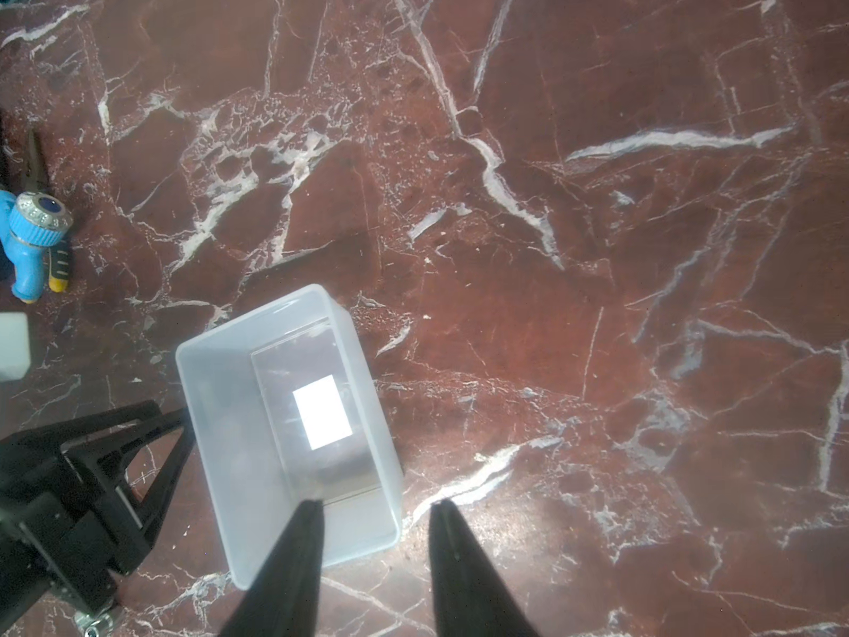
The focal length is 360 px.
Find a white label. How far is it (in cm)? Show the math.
Pixel: (320, 407)
Edges: (301, 419), (342, 405)
Size in the image = sqrt((342 - 301)**2 + (419 - 405)**2) = 43 px
Physical size ~ 3.5 cm
Depth = focal length * physical size / size in the image = 360 * 3.5 / 43 = 29.3 cm
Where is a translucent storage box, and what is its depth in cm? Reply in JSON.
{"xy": [292, 432], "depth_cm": 28.6}
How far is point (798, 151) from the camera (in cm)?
22.7
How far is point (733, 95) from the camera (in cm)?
23.7
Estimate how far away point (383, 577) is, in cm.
26.5
